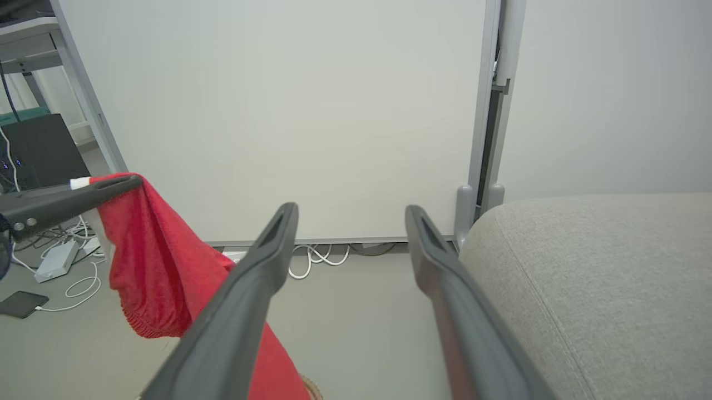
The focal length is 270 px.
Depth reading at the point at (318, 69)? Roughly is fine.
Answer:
about 617 millimetres
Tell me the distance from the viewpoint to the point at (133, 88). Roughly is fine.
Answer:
about 668 millimetres
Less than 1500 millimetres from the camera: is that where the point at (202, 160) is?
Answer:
yes
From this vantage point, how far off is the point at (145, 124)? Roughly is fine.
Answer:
about 712 millimetres
